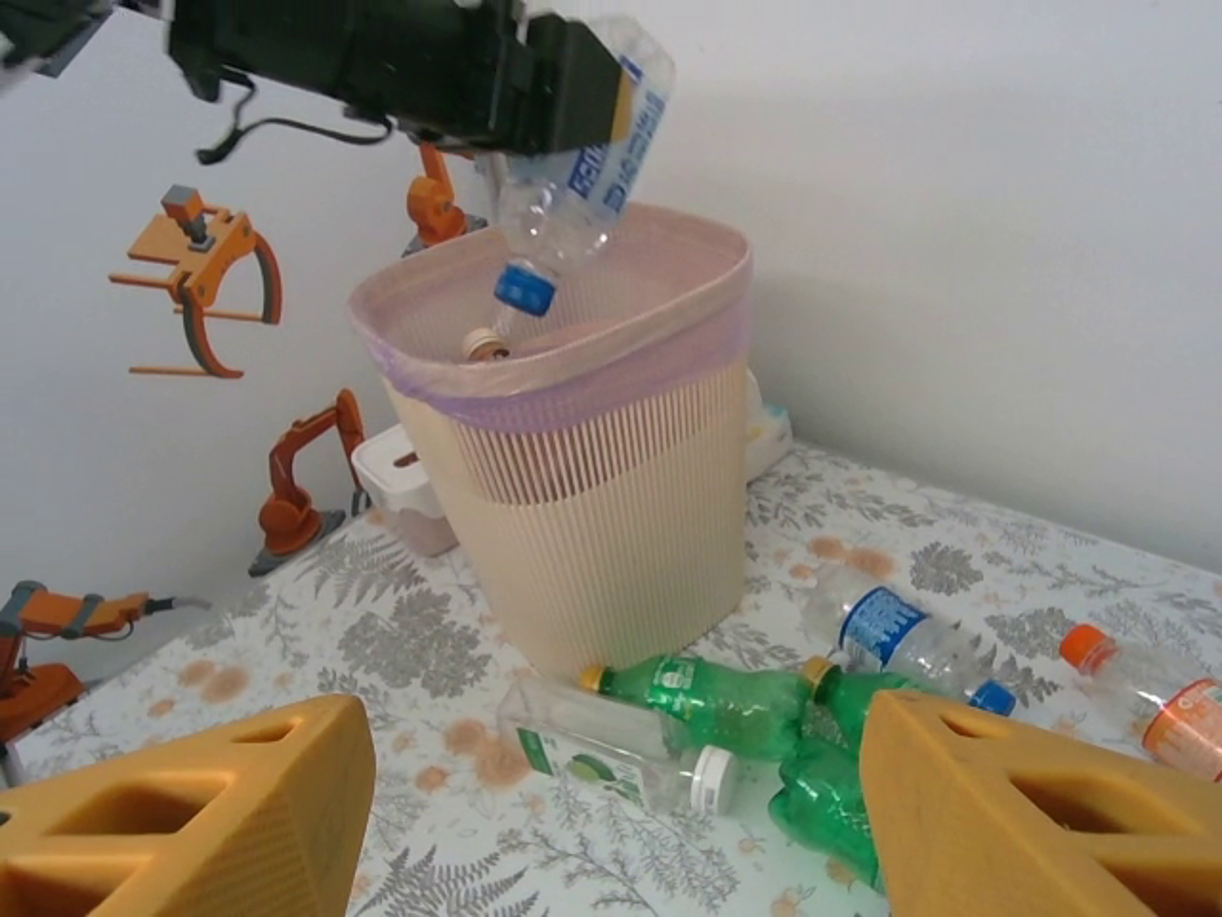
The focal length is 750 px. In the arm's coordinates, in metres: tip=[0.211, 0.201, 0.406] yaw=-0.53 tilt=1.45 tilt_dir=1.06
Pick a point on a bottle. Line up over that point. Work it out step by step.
Bottle: at (575, 170)
Where the gripper would land: below the image
Gap right in the image ~ -0.018 m
Gap up in the image ~ 0.328 m
Image right, in the arm's axes = (cos(yaw), sin(yaw)) = (cos(-0.53), sin(-0.53)) = (0.863, -0.506)
Image up, in the arm's axes = (-sin(yaw), cos(yaw)) = (0.506, 0.863)
Move = gap right * image right + gap up * image up = -0.018 * (0.863, -0.506) + 0.328 * (0.506, 0.863) = (0.150, 0.292) m
Target = tip + move = (0.211, 0.201) + (0.150, 0.292) = (0.361, 0.493) m
Length of the move = sqrt(0.150**2 + 0.292**2) = 0.328 m
Lined up already (within 0.02 m)? 0.328 >= 0.02, so no
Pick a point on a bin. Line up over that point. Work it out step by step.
Bin: at (594, 497)
Where the gripper would land: below the image
Gap right in the image ~ -0.042 m
Gap up in the image ~ 0.323 m
Image right, in the arm's axes = (cos(yaw), sin(yaw)) = (cos(-0.53), sin(-0.53)) = (0.863, -0.506)
Image up, in the arm's axes = (-sin(yaw), cos(yaw)) = (0.506, 0.863)
Move = gap right * image right + gap up * image up = -0.042 * (0.863, -0.506) + 0.323 * (0.506, 0.863) = (0.127, 0.300) m
Target = tip + move = (0.211, 0.201) + (0.127, 0.300) = (0.338, 0.501) m
Length of the move = sqrt(0.127**2 + 0.300**2) = 0.326 m
Lined up already (within 0.02 m)? 0.326 >= 0.02, so no
